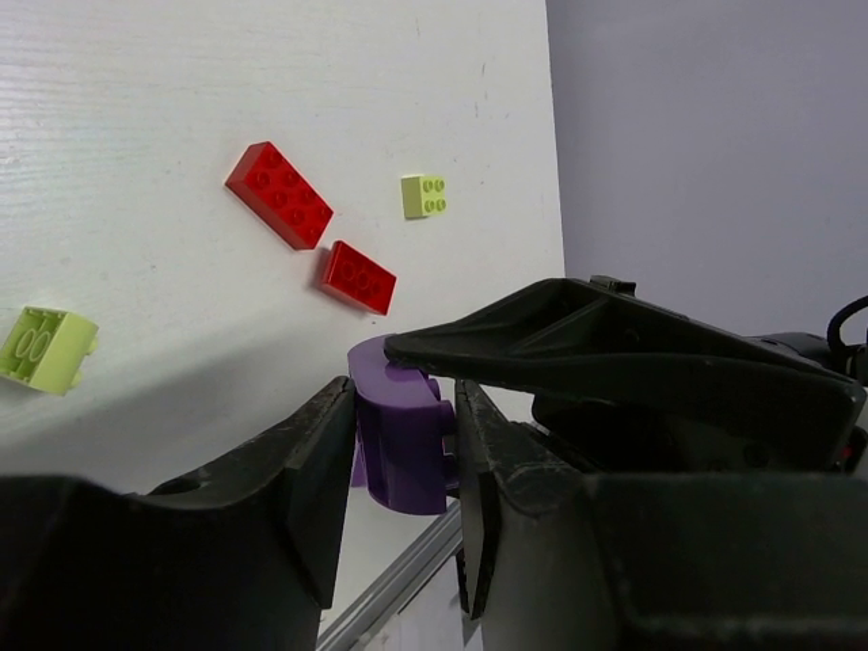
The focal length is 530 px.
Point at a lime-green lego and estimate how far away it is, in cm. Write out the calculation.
Pixel: (44, 351)
Edge pixels: (32, 387), (62, 312)
Apparent size = sqrt((62 - 32)^2 + (387 - 312)^2) = 81 px
Physical size ≈ 3.1 cm
Depth = focal length * physical size / apparent size = 530 * 3.1 / 81 = 20.3 cm
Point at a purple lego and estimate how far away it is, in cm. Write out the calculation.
Pixel: (404, 421)
Edge pixels: (399, 368), (416, 512)
Apparent size = sqrt((416 - 399)^2 + (512 - 368)^2) = 145 px
Physical size ≈ 3.9 cm
Depth = focal length * physical size / apparent size = 530 * 3.9 / 145 = 14.3 cm
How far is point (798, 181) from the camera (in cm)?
59.0
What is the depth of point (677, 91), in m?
0.63
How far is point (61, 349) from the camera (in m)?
0.21
